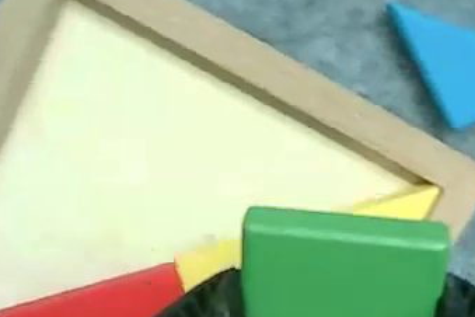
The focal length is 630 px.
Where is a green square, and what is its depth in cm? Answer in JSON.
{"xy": [341, 288], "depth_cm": 11.4}
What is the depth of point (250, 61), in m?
0.15
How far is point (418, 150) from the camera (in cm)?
15.0
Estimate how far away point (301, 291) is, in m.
0.12
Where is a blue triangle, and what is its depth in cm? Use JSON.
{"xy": [474, 73], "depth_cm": 14.6}
